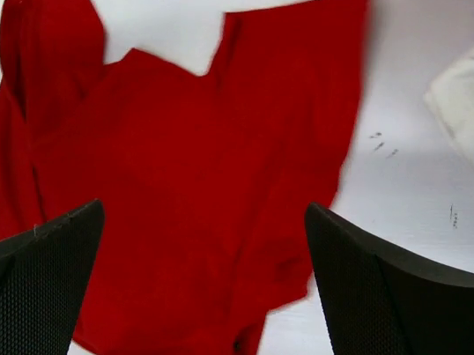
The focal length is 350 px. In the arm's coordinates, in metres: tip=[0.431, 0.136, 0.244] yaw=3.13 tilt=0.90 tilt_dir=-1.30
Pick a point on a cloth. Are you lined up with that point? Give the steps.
Cloth: pixel (205, 166)
Spot straight below the gripper: (283, 179)
Gap right in the picture ≈ -0.085 m
Gap up in the picture ≈ 0.012 m
Picture right, in the arm's axes = (cos(yaw), sin(yaw)) = (cos(3.13), sin(3.13)) = (-1.000, 0.012)
Picture up, in the arm's axes = (-sin(yaw), cos(yaw)) = (-0.012, -1.000)
Move = gap right × picture right + gap up × picture up = -0.085 × (-1.000, 0.012) + 0.012 × (-0.012, -1.000) = (0.085, -0.013) m
Target = tip + move = (0.431, 0.136) + (0.085, -0.013) = (0.516, 0.123) m
Distance to move = √(0.085² + (-0.013)²) = 0.086 m
Lined up (within 0.02 m)? 0.086 ≥ 0.02, so no
